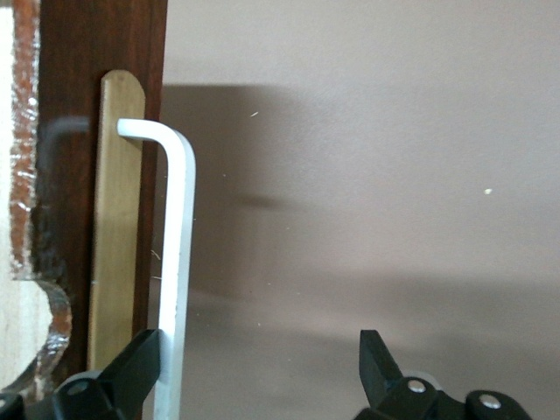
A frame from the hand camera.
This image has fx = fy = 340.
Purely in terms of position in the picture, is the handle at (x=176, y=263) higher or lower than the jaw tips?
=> higher
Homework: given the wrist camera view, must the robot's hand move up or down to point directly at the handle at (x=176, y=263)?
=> up
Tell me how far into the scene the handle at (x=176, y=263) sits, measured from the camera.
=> approx. 0.143 metres
